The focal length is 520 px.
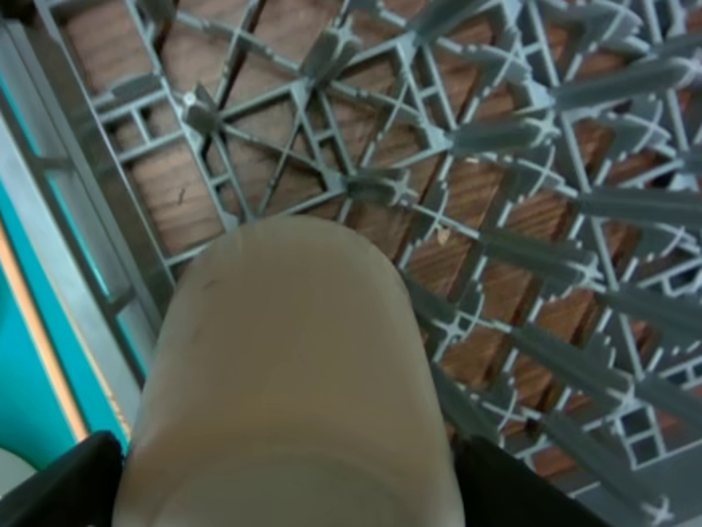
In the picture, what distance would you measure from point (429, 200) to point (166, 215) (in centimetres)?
12.9

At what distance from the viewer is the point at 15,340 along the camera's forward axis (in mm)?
243

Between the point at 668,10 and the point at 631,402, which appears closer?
the point at 668,10

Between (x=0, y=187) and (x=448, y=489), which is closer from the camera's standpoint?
(x=448, y=489)

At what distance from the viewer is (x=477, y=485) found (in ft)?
0.279

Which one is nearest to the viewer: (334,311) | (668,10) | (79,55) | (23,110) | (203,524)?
(203,524)

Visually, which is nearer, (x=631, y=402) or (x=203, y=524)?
(x=203, y=524)

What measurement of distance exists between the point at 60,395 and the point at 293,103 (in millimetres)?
186

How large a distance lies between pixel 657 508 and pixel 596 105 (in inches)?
6.94

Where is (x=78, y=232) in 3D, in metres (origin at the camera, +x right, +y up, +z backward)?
(-0.095, 0.011, -0.172)

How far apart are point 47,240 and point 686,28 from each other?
0.295 meters

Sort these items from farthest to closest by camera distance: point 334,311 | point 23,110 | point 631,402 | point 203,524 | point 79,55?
point 631,402
point 79,55
point 23,110
point 334,311
point 203,524

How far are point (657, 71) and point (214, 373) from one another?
0.635 feet

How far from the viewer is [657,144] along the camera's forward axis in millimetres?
273

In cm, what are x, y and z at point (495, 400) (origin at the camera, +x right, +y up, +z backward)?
(7.2, -7.0, -27.6)

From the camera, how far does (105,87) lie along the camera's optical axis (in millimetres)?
226

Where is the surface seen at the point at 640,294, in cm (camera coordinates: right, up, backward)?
(14.1, -1.5, -27.4)

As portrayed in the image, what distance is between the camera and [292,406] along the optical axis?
0.230 ft

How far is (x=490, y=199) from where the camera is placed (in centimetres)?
27.1

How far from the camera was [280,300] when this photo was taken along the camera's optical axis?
9.1 cm

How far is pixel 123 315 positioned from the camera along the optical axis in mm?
173

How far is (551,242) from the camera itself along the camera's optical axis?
0.272 m

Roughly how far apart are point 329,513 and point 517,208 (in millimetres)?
235
